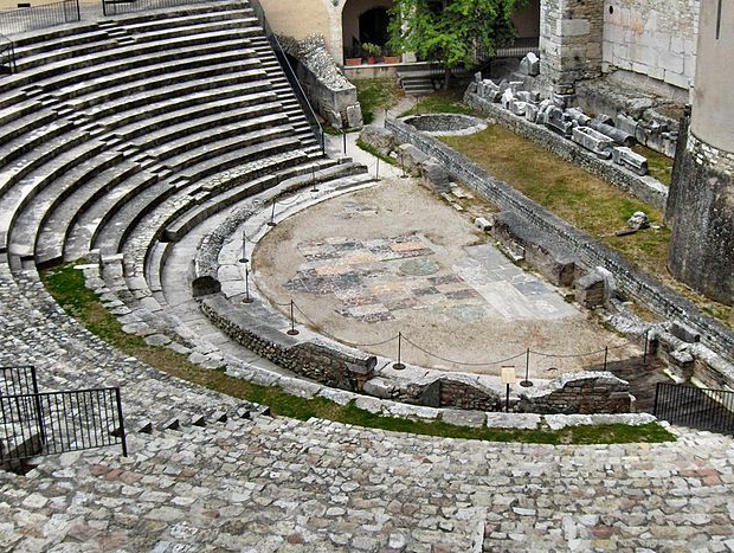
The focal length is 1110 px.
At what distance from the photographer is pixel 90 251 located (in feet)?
64.7

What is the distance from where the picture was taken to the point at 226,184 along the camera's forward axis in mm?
25333

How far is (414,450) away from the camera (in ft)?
42.9

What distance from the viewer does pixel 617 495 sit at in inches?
463

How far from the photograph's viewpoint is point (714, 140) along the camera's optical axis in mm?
18563

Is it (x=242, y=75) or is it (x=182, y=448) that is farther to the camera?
(x=242, y=75)

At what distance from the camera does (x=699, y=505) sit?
37.6ft

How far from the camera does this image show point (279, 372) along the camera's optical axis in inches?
687

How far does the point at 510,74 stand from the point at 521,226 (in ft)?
40.4

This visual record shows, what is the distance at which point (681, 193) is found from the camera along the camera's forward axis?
19.8 m

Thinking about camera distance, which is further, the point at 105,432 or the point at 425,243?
the point at 425,243

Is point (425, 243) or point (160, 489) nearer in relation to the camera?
point (160, 489)

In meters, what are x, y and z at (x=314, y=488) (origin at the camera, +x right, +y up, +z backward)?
(-0.56, -2.24, -11.80)

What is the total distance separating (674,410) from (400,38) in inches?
759

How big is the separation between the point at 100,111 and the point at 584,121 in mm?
11863

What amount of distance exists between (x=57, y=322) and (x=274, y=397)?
11.7ft

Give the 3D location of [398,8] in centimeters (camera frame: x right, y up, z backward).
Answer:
(91, 779, -3223)

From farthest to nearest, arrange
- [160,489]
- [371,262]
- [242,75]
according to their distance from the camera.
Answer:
[242,75] > [371,262] > [160,489]

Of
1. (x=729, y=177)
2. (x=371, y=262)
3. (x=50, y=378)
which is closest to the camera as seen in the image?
(x=50, y=378)

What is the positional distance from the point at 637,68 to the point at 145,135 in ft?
43.2

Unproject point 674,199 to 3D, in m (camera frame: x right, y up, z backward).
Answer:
(6.04, 1.51, -21.68)

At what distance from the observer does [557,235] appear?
22.4 m

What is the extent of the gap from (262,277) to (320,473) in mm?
9604
